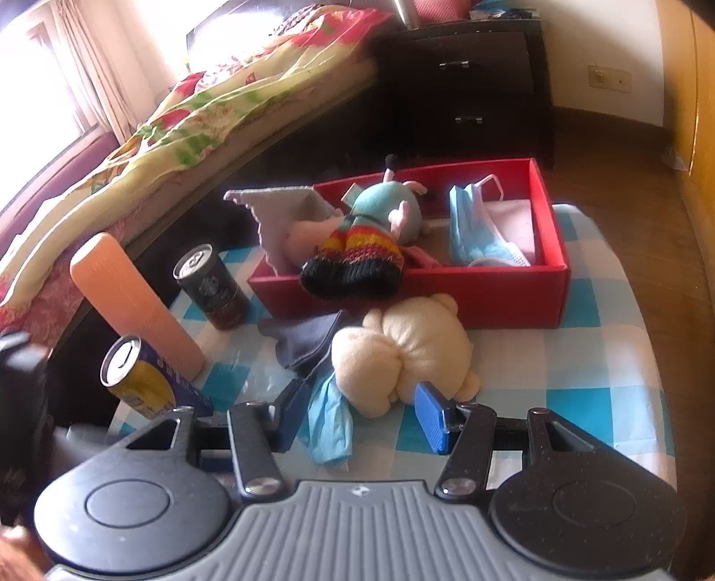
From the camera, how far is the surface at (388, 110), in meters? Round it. It's roughly 0.96 meters from the lens.
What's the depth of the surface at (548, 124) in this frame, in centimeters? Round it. That's 72 centimeters.
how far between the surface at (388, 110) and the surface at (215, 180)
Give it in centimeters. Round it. It comes to 67 centimeters.
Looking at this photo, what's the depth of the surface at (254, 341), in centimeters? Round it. 34 centimeters, roughly.
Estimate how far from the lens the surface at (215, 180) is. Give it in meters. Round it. Maybe 0.59 meters.
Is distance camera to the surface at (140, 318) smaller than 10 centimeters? No.
